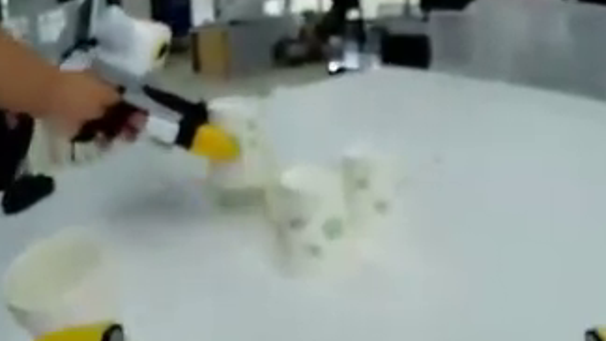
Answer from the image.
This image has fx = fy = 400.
How long is the paper cup located at (x=311, y=218), as best you can tell, in cm? 9
Width of the paper cup located at (x=311, y=218) greater than 11 cm? Reply YES or NO. NO
